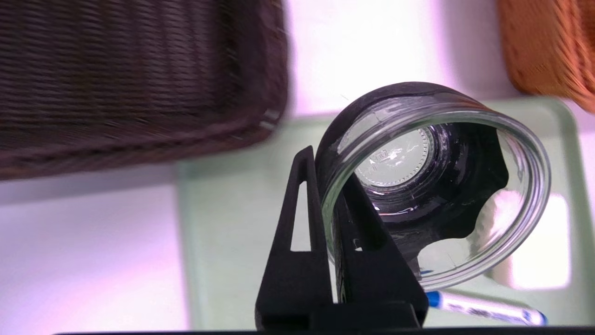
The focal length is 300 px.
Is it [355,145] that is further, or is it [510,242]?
[510,242]

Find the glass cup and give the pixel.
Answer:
(432, 185)

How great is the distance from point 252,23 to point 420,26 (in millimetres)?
188

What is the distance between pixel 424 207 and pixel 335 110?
0.529 ft

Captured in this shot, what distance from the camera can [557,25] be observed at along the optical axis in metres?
0.221

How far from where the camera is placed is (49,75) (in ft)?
0.803

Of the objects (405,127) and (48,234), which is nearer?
(405,127)

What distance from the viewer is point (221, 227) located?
0.261 meters

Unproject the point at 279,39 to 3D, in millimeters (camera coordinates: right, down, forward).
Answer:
(-10, -75, 174)

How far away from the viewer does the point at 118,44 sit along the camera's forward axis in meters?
0.253

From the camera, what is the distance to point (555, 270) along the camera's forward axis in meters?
0.261

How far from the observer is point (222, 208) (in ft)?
0.862

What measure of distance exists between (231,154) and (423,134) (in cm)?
17.6

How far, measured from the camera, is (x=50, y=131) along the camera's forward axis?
243 mm

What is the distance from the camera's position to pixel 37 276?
0.244 m

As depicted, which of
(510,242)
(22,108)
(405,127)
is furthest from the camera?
(22,108)

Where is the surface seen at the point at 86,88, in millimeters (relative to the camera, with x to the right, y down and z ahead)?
(-176, -68, 248)

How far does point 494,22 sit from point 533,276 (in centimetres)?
24.9
